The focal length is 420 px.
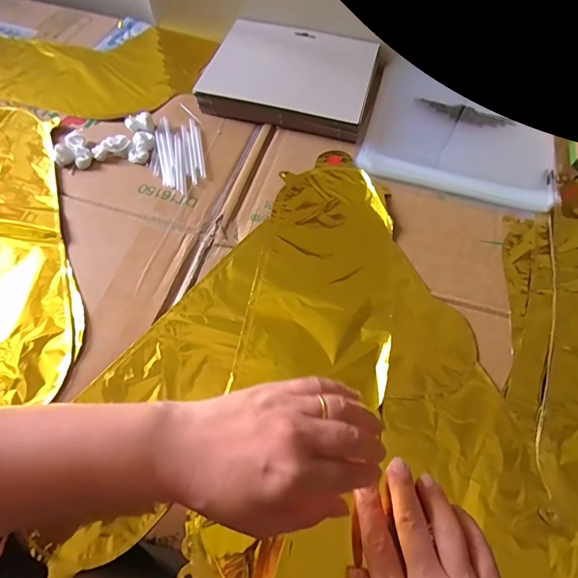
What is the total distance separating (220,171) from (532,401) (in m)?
0.370

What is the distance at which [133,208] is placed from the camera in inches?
16.60

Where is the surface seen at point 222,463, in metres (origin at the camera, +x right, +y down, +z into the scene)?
(-0.036, 0.095, 0.226)

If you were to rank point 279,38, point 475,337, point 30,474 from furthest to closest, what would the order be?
1. point 279,38
2. point 475,337
3. point 30,474

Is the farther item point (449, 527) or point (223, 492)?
point (449, 527)

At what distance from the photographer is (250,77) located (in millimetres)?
534

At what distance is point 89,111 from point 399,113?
1.245ft

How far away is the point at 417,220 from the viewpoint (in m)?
0.430

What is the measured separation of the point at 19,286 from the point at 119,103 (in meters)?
0.282

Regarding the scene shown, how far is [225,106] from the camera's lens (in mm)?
499

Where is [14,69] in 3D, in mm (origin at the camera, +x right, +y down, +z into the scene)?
(-357, -285, 539)

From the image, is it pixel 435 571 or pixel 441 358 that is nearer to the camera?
pixel 435 571

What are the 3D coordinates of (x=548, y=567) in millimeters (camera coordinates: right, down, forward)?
(175, 187, 279)

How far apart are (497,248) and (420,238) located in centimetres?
7.7

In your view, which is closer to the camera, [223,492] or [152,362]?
[223,492]

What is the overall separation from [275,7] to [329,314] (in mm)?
472

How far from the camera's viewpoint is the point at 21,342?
0.340m

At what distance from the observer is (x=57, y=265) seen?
38.3 cm

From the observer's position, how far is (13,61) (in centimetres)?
54.6

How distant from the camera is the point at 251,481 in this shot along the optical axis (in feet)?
0.728

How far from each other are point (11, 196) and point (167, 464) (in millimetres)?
343

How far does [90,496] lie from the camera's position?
22.6 centimetres

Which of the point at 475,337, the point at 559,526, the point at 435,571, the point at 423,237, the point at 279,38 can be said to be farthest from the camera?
the point at 279,38
